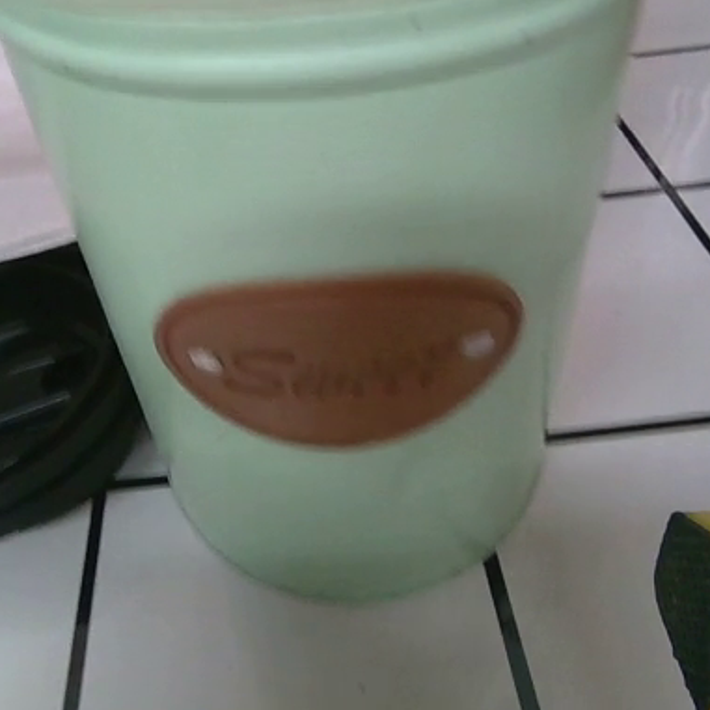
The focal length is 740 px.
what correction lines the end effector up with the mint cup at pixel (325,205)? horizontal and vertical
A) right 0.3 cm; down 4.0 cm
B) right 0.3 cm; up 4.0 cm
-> B
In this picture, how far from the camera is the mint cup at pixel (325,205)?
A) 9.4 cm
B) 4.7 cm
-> A
